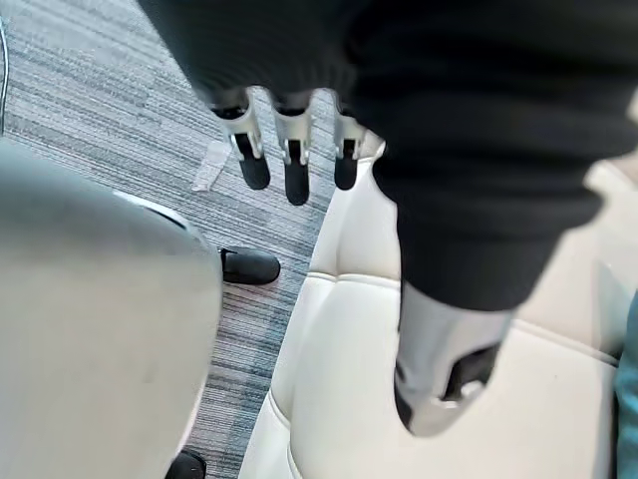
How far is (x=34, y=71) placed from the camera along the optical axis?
0.508m

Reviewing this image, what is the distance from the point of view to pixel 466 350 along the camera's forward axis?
0.072 m

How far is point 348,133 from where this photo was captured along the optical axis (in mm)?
134

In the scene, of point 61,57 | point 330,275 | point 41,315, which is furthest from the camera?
point 61,57

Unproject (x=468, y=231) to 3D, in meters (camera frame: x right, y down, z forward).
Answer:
(0.027, -0.004, 0.059)

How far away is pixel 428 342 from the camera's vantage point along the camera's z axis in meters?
0.073

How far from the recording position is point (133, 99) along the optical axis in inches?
21.77

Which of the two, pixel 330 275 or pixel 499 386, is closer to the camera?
pixel 499 386

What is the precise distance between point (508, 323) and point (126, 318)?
5.27 inches

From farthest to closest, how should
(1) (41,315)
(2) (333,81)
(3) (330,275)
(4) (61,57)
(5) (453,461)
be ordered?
(4) (61,57)
(3) (330,275)
(5) (453,461)
(1) (41,315)
(2) (333,81)

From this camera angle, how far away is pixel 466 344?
0.071 metres

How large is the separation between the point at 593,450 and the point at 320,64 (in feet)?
1.277

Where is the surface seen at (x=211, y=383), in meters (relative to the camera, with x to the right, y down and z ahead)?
(-0.213, 0.245, 0.549)

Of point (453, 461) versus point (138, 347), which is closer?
point (138, 347)

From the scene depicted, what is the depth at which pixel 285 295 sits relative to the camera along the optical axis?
603 millimetres

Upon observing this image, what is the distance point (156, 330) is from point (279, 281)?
474 millimetres

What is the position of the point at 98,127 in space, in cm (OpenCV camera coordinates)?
(-40.7, -21.5, 53.0)

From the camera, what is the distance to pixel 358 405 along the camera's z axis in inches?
10.63

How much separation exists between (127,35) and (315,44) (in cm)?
72.0

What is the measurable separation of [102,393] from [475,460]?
0.259 meters

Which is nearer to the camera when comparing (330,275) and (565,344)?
(565,344)

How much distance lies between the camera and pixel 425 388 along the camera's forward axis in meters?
0.078

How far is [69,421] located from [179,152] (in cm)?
56.0
